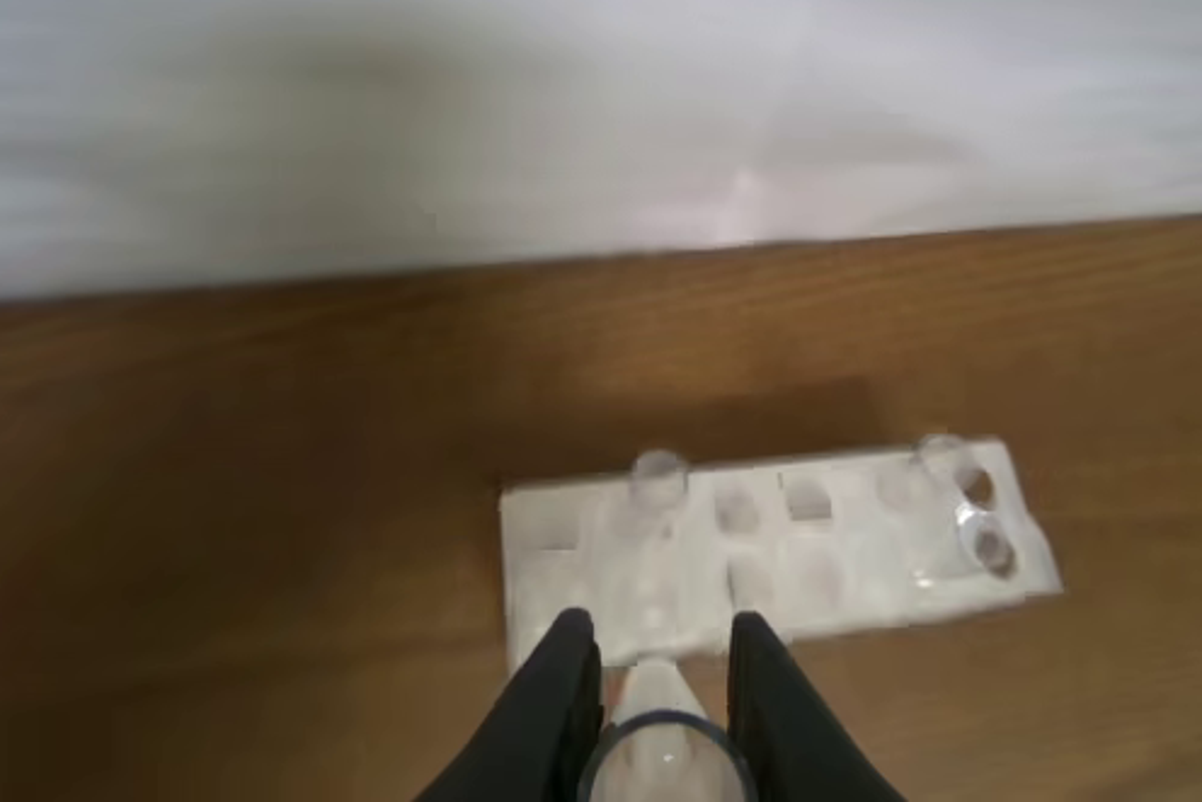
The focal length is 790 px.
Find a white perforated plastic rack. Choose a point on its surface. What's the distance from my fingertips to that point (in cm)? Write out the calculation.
Where the fingertips would meet: at (662, 658), depth ≈ 9.7 cm
White perforated plastic rack: at (861, 539), depth ≈ 25.4 cm
Forward = object depth − fingertip depth = 25.4 − 9.7 = 15.7 cm
Right of the fingertips ≈ 6.5 cm
Down from the fingertips ≈ 1.9 cm
Straight-line distance = √(forward² + right² + down²) = √(15.7² + 6.5² + 1.9²) = 17.1 cm
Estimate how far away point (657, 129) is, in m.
0.308
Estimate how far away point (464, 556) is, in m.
0.324
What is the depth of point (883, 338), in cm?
38.9
